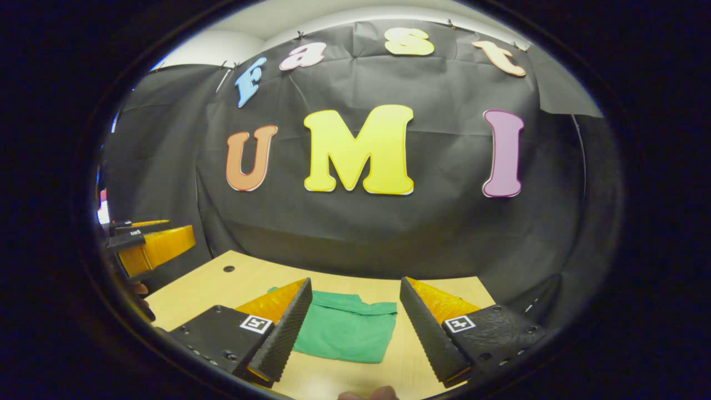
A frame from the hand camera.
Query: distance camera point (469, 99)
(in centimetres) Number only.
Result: 40
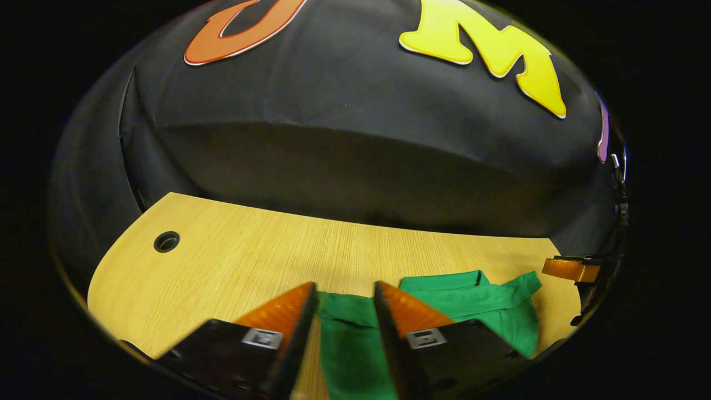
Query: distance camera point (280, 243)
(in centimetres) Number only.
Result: 23
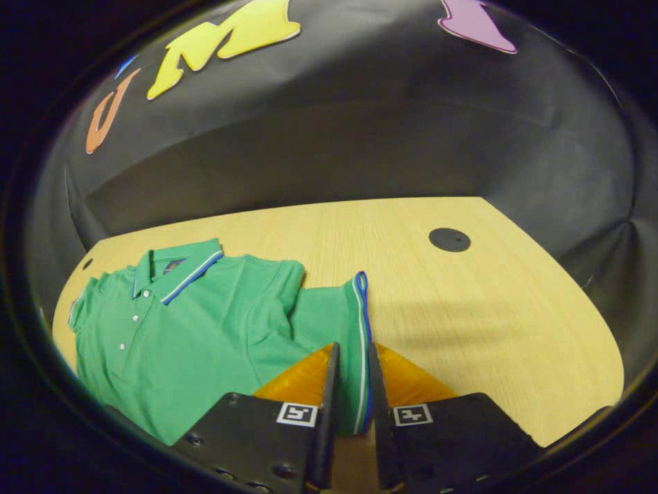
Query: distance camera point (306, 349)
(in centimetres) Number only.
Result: 15
